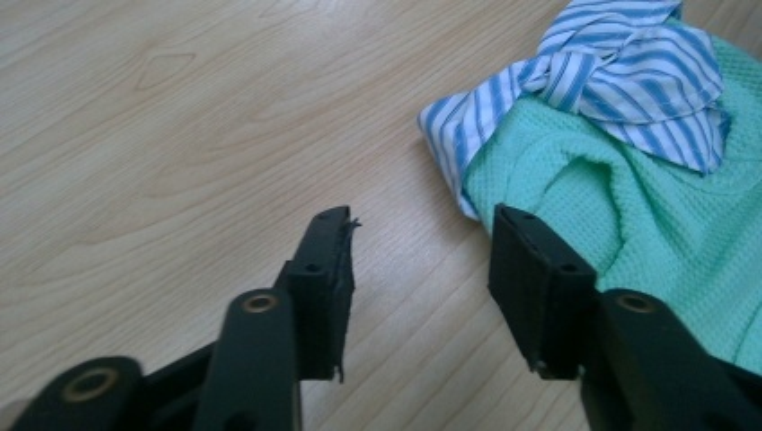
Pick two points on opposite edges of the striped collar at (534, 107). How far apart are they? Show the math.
Physical span ≈ 12.2 cm
Edges: (422, 129), (719, 71)
Apparent span = √((719 − 422)² + (129 − 71)²) = 303 px
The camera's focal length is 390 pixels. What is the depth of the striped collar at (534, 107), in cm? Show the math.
Distance = focal length × physical span ÷ apparent span = 390 × 12.2 ÷ 303 = 15.7 cm
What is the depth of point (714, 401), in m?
0.048
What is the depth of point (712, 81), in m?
0.154
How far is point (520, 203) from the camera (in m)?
0.144
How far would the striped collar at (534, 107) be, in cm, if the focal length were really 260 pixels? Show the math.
Distance = focal length × physical span ÷ apparent span = 260 × 12.2 ÷ 303 = 10.5 cm
